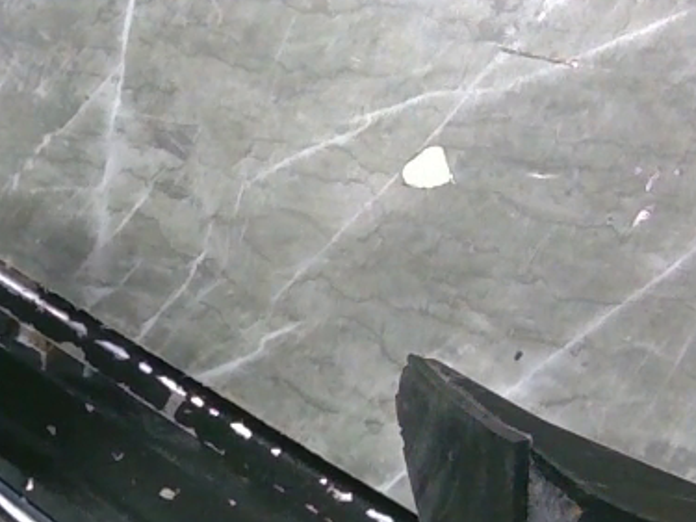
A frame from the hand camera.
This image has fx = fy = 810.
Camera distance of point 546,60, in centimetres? 17.5 cm
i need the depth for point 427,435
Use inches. 5.3 in
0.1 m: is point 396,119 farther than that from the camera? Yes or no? yes
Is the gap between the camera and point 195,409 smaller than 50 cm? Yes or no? yes
